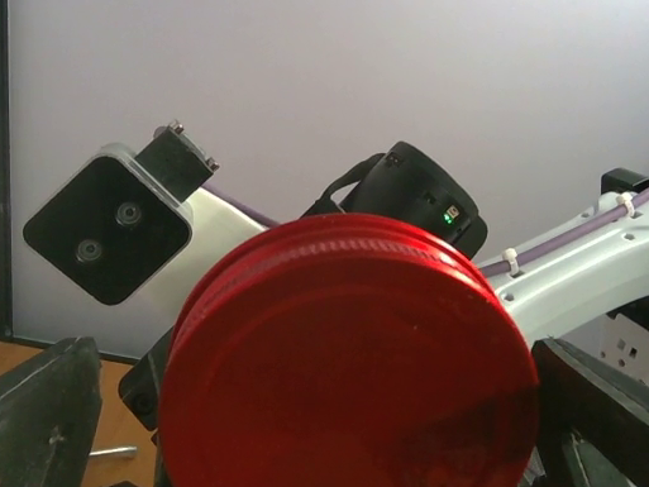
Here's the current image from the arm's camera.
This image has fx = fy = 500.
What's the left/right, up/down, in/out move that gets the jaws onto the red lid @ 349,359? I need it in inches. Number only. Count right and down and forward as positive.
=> 0.2, -0.6, -0.6
